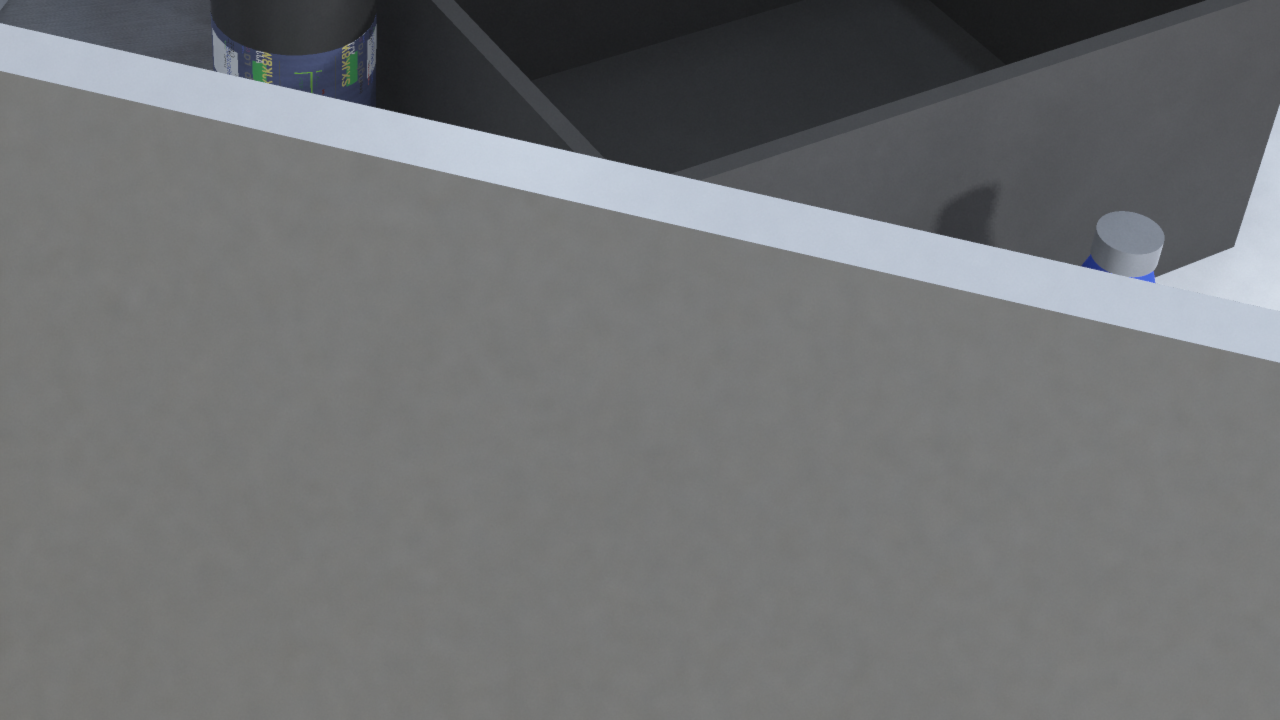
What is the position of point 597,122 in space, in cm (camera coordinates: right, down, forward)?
(-2.3, -13.0, 130.3)

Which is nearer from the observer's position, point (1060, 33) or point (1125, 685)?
point (1125, 685)

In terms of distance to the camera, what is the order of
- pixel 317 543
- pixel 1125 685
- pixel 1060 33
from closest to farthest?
1. pixel 1125 685
2. pixel 317 543
3. pixel 1060 33

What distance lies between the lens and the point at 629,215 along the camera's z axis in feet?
1.989

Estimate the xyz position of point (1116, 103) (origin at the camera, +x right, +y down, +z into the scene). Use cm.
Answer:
(22.6, -12.2, 113.0)

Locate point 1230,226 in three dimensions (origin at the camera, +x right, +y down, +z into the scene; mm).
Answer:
(312, -70, 1257)

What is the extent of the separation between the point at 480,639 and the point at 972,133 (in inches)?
17.64

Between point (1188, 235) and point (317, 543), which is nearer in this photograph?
point (317, 543)

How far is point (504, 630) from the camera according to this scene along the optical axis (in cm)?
72.2

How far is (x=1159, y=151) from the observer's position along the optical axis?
1.175 m

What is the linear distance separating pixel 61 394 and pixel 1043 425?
0.290m

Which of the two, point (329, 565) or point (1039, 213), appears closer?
point (329, 565)

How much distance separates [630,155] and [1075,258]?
24.8 centimetres

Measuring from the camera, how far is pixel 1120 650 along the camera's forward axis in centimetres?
66.1

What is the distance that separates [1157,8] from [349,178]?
0.732 m

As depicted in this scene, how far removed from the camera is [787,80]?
1.347 m

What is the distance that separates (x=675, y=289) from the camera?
24.34 inches

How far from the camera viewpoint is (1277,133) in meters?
1.353

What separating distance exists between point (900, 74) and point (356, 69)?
38.4 cm

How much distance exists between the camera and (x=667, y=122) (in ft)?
4.292

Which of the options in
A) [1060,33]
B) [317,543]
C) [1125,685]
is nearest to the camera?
[1125,685]

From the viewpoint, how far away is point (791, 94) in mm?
1337

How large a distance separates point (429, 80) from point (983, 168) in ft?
0.855
